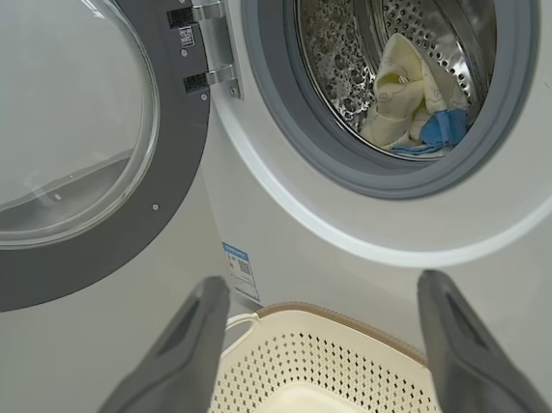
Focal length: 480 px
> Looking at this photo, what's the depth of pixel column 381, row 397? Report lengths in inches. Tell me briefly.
Pixel column 381, row 397 appears at a camera distance of 23.7 in.
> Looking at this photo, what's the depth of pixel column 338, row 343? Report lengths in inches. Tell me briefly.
Pixel column 338, row 343 appears at a camera distance of 24.7 in.
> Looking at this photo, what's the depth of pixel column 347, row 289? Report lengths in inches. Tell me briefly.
Pixel column 347, row 289 appears at a camera distance of 25.0 in.
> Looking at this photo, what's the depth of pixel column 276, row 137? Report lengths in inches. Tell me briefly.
Pixel column 276, row 137 appears at a camera distance of 24.5 in.
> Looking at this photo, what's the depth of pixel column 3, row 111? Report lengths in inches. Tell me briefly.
Pixel column 3, row 111 appears at a camera distance of 18.7 in.
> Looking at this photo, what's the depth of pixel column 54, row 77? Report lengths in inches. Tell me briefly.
Pixel column 54, row 77 appears at a camera distance of 19.4 in.
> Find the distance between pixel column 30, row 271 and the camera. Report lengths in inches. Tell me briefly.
The depth of pixel column 30, row 271 is 21.3 in.
